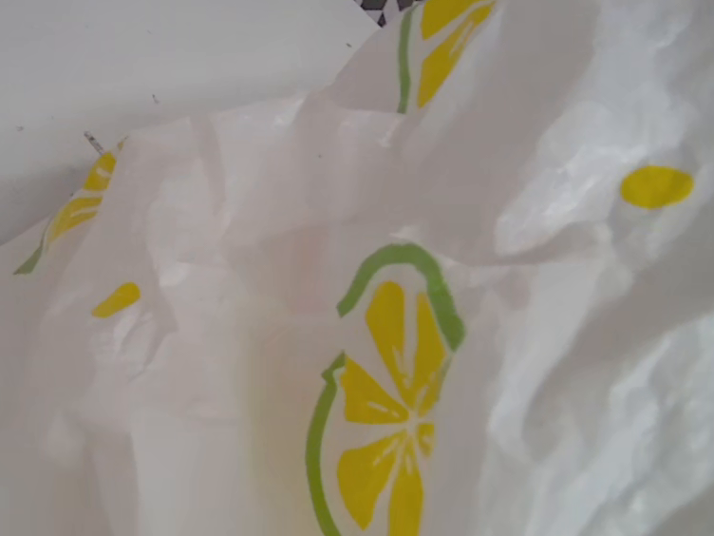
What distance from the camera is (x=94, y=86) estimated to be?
1.196ft

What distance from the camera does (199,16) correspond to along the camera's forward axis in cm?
46.3

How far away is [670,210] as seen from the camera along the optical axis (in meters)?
0.09

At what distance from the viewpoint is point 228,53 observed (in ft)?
1.50

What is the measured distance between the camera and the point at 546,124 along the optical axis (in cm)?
9.7
